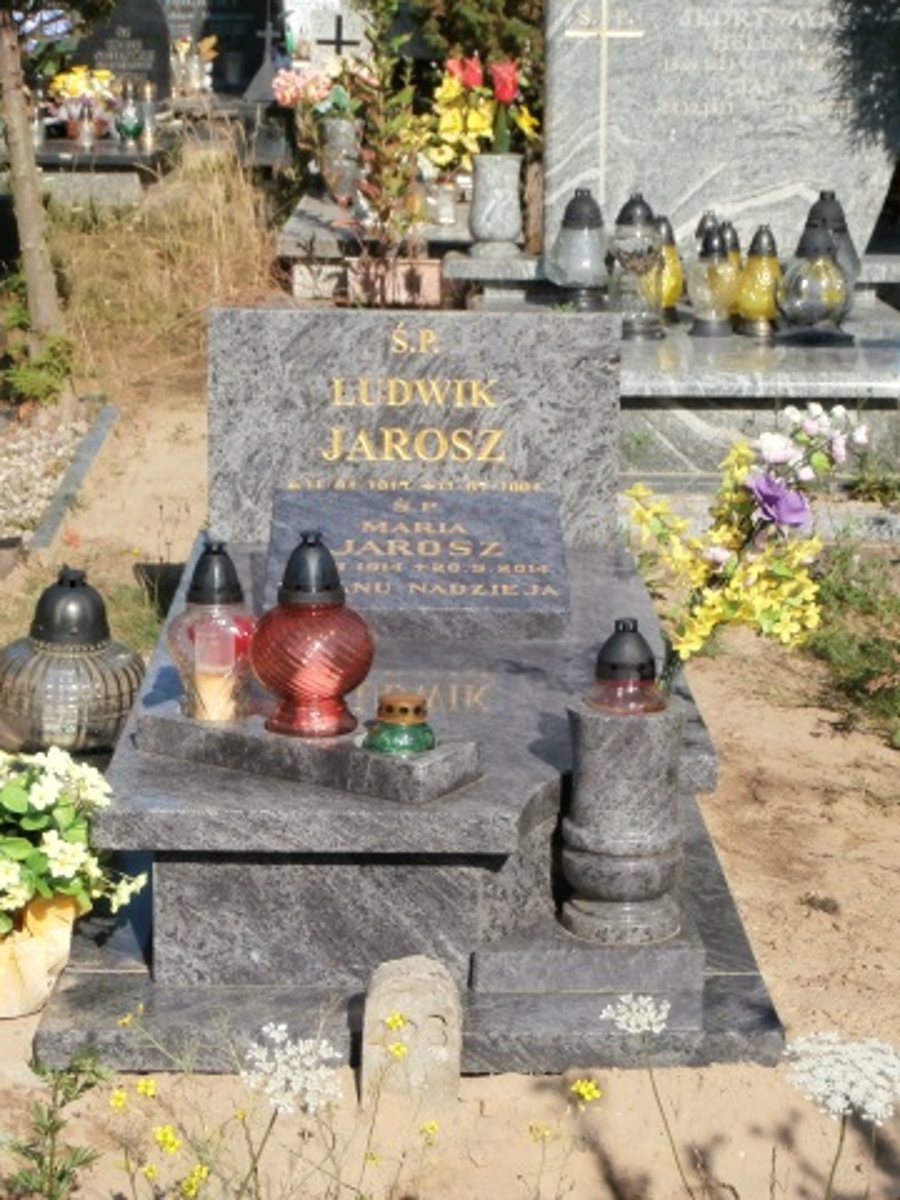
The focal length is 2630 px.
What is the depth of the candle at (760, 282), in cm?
765.0
